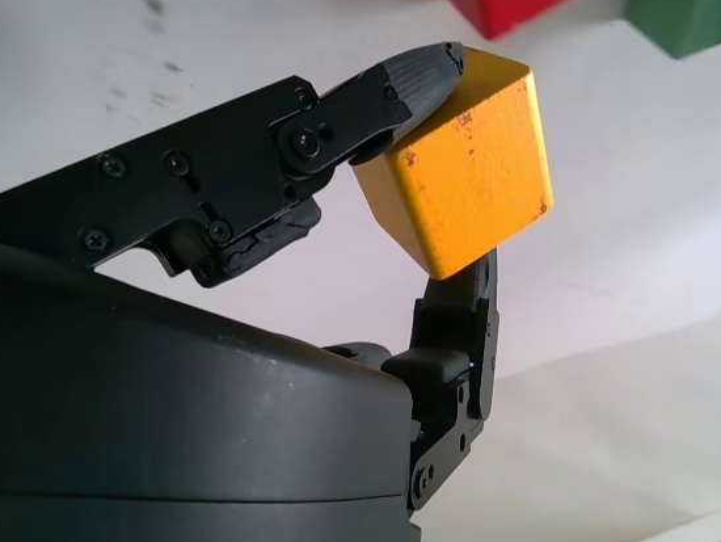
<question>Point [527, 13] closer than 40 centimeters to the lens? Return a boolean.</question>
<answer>true</answer>
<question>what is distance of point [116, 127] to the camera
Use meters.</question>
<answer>Estimated at 0.265 meters.</answer>
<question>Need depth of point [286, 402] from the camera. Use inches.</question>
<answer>Approximately 2.8 inches.</answer>
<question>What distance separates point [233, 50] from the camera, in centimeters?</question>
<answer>About 25.1 centimeters.</answer>
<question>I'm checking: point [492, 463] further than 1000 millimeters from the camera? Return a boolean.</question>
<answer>false</answer>
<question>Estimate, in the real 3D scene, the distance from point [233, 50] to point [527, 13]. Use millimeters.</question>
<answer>About 140 millimeters, straight-line.</answer>
